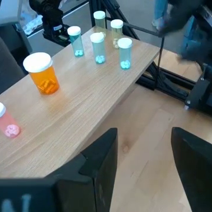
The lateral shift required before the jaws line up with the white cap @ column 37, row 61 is 16.5 centimetres left.
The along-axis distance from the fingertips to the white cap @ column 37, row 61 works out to 22.7 centimetres.
